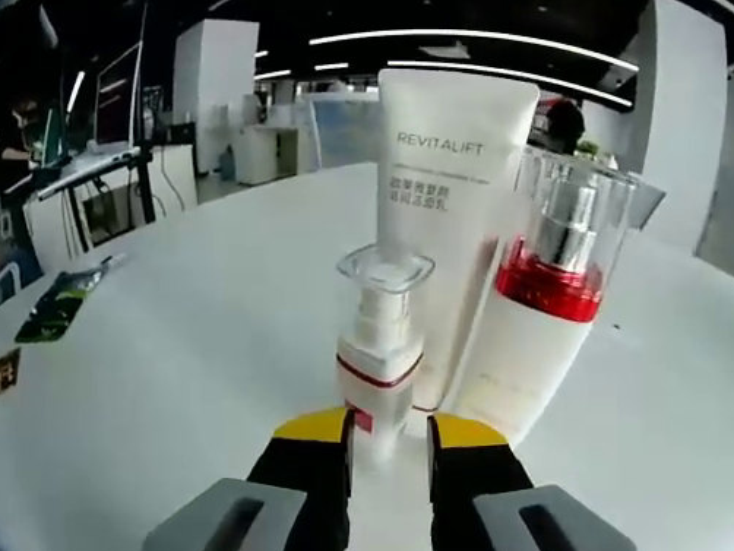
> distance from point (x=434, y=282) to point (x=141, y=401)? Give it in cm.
21.6 centimeters.
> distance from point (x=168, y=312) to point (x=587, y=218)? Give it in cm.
32.2 centimeters.
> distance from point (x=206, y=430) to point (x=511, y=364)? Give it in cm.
17.7 centimeters.
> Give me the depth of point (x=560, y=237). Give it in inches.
3.2 inches.
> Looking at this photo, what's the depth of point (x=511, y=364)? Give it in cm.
9.6 centimeters.
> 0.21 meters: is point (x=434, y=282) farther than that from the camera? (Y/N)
N.
